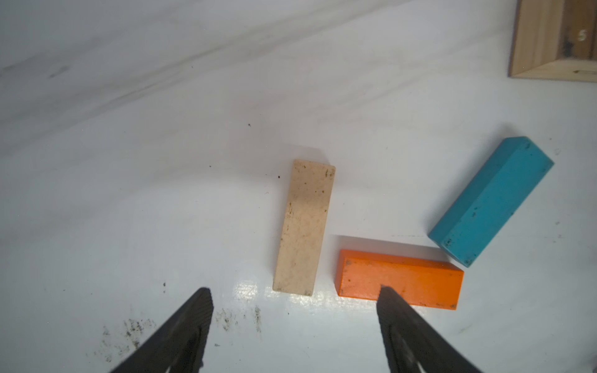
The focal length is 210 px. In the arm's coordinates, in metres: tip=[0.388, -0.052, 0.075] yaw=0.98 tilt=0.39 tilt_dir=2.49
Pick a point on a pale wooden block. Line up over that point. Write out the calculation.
Pale wooden block: pixel (303, 227)
Where the gripper would land: (294, 253)
Error right in the picture: about 0.006 m
Error up in the picture: about 0.016 m
Picture right, in the arm's axes = (cos(yaw), sin(yaw)) = (cos(0.98), sin(0.98)) = (0.557, 0.830)
Picture up, in the arm's axes = (-sin(yaw), cos(yaw)) = (-0.830, 0.557)
Move = error right * picture right + error up * picture up = 0.006 * (0.557, 0.830) + 0.016 * (-0.830, 0.557) = (-0.010, 0.014) m
Target = tip + move = (0.388, -0.052) + (-0.010, 0.014) = (0.378, -0.038) m
Distance to move = sqrt((-0.010)^2 + 0.014^2) = 0.017 m
Lined up before moving (within 0.02 m)? 0.017 < 0.02, so yes
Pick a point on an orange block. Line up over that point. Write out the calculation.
Orange block: pixel (400, 279)
Where the gripper would land: (294, 253)
Error right in the picture: about 0.077 m
Error up in the picture: about -0.021 m
Picture right, in the arm's axes = (cos(yaw), sin(yaw)) = (cos(0.98), sin(0.98)) = (0.557, 0.830)
Picture up, in the arm's axes = (-sin(yaw), cos(yaw)) = (-0.830, 0.557)
Move = error right * picture right + error up * picture up = 0.077 * (0.557, 0.830) + (-0.021) * (-0.830, 0.557) = (0.060, 0.052) m
Target = tip + move = (0.388, -0.052) + (0.060, 0.052) = (0.448, 0.000) m
Distance to move = sqrt(0.060^2 + 0.052^2) = 0.079 m
Lined up before moving (within 0.02 m)? 0.079 >= 0.02, so no
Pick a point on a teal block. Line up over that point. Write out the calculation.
Teal block: pixel (491, 200)
Where the gripper would land: (294, 253)
Error right in the picture: about 0.138 m
Error up in the picture: about 0.033 m
Picture right, in the arm's axes = (cos(yaw), sin(yaw)) = (cos(0.98), sin(0.98)) = (0.557, 0.830)
Picture up, in the arm's axes = (-sin(yaw), cos(yaw)) = (-0.830, 0.557)
Move = error right * picture right + error up * picture up = 0.138 * (0.557, 0.830) + 0.033 * (-0.830, 0.557) = (0.049, 0.133) m
Target = tip + move = (0.388, -0.052) + (0.049, 0.133) = (0.437, 0.081) m
Distance to move = sqrt(0.049^2 + 0.133^2) = 0.142 m
Lined up before moving (within 0.02 m)? 0.142 >= 0.02, so no
